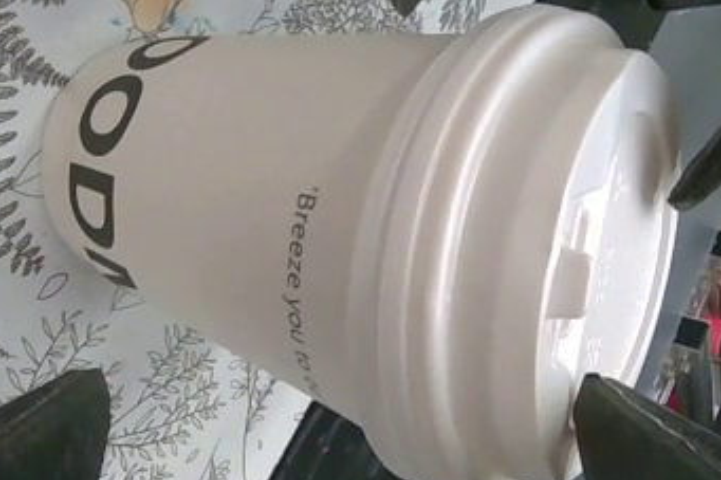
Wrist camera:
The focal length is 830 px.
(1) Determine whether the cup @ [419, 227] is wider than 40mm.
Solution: Yes
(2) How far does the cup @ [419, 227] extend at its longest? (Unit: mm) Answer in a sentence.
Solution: I'd put the cup @ [419, 227] at 114mm.
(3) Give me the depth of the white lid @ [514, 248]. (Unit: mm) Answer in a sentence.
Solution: I'd estimate 117mm.
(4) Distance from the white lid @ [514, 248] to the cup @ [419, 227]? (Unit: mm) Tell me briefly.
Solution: Somewhere around 14mm.
